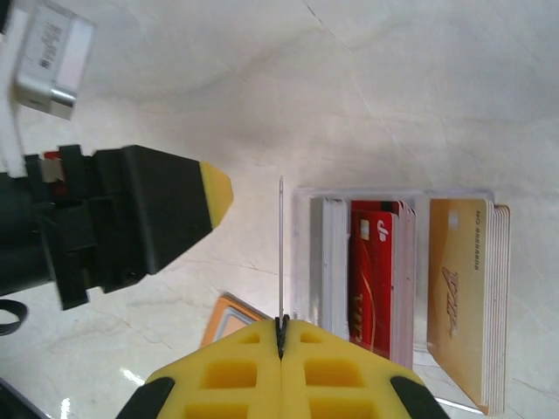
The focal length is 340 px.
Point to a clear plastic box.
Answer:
(398,196)

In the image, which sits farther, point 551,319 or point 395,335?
point 551,319

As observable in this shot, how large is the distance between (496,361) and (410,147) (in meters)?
0.13

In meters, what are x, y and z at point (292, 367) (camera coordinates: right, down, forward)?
(0.003, 0.030, 0.067)

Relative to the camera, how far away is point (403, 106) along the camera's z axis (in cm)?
22.1

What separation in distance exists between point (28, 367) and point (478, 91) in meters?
0.50

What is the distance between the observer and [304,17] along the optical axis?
245 millimetres

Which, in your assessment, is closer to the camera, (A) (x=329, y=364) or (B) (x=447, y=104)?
(A) (x=329, y=364)

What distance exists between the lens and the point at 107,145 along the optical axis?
32.3 centimetres

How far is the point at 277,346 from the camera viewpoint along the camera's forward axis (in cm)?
7.4

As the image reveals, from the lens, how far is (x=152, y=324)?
12.18 inches

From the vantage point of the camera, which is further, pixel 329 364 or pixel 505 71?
pixel 505 71

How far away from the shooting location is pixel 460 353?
156mm

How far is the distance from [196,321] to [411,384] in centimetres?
25.6

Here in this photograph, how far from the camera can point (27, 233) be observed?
14.1cm

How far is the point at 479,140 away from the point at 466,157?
0.46 inches

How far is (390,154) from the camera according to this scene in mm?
225

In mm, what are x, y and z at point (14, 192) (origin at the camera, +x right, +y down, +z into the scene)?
(-107, -8, 139)
